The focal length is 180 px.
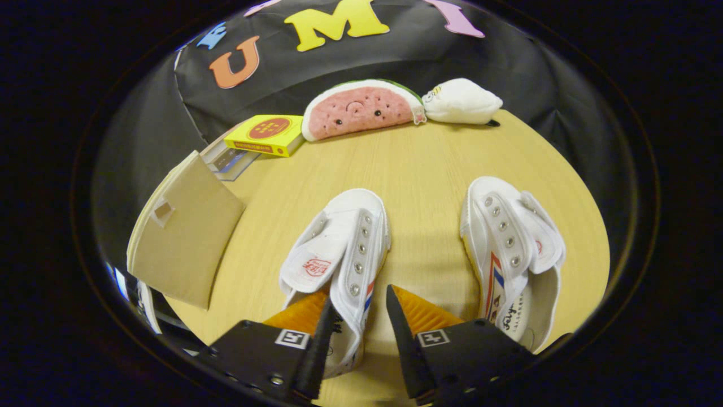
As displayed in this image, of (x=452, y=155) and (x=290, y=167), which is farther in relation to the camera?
(x=290, y=167)

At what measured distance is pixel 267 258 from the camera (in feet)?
0.719

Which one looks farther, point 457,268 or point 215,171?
point 215,171

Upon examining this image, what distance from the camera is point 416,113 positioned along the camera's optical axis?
0.366 meters

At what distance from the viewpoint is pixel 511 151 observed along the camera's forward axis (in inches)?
10.32

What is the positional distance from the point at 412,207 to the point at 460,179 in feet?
0.310

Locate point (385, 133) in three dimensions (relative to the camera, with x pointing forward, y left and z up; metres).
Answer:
(0.400, -0.044, 0.199)

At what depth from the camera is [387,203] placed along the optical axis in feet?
0.793

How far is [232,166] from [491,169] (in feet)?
2.097

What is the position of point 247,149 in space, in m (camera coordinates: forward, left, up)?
(0.425, 0.353, 0.193)

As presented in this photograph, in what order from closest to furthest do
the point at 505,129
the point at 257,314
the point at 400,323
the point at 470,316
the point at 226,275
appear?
the point at 400,323 → the point at 470,316 → the point at 257,314 → the point at 226,275 → the point at 505,129

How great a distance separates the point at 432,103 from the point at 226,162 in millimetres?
636

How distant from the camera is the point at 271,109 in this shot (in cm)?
61.4

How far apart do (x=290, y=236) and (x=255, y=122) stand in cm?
50.8

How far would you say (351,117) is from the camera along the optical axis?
0.367m

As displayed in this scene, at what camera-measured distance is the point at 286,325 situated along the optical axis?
0.073 m

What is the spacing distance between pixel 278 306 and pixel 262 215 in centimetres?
19.0

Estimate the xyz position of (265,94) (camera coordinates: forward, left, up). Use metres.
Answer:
(0.547, 0.447, 0.567)

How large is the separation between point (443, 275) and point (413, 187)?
0.476 ft

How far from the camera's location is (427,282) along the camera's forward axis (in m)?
0.155

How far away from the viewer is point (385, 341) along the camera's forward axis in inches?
4.84

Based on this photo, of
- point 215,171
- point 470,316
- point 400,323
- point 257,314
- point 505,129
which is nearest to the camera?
point 400,323

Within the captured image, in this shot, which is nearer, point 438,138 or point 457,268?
point 457,268
